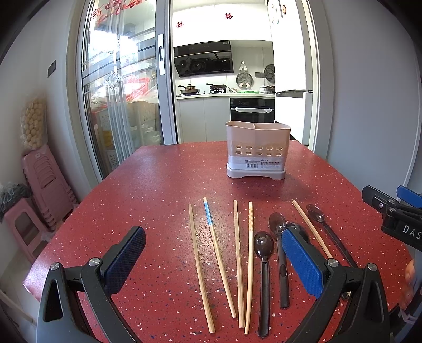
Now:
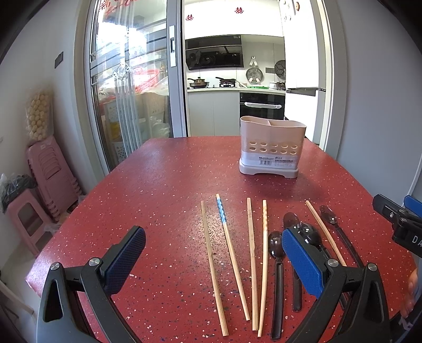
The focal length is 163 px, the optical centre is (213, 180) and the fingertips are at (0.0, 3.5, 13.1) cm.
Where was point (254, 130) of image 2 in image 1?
[239, 134]
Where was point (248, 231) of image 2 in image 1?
[234, 232]
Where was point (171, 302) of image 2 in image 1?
[160, 300]
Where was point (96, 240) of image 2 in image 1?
[90, 244]
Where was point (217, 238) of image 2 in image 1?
[204, 240]
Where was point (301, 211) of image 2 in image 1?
[288, 211]
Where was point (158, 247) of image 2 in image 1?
[147, 249]
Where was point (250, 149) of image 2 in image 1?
[236, 153]
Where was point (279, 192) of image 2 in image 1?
[266, 194]
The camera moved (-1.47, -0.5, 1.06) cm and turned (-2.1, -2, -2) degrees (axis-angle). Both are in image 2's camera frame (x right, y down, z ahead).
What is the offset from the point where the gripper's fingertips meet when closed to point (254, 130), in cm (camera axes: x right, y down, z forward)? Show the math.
In image 1: (239, 134)
Lens distortion: small
With the camera's turn undone = (239, 134) rotated by (2.1, 2, 2) degrees = (247, 128)
Disparity in x = 247 - 254 = -7 px, too small to triangulate
Depth by eye ≈ 33.2 cm
Right of the camera ≈ 8.9 cm
Down from the camera ≈ -10.8 cm
Offset = (right, down, depth) - fingertips = (8.9, -10.8, 33.2) - (0.0, 3.5, 13.1) = (8.9, -14.3, 20.1) cm
Between the fingers? no
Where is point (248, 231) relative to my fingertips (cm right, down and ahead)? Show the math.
In image 1: (234, 232)
Lens distortion: too large to triangulate
Depth by eye ≈ 24.2 cm
Right of the camera ≈ 5.5 cm
Down from the camera ≈ 8.0 cm
Offset = (right, down, depth) - fingertips = (5.5, 8.0, 24.2) - (0.0, 3.5, 13.1) = (5.5, 4.5, 11.1) cm
Between the fingers? no
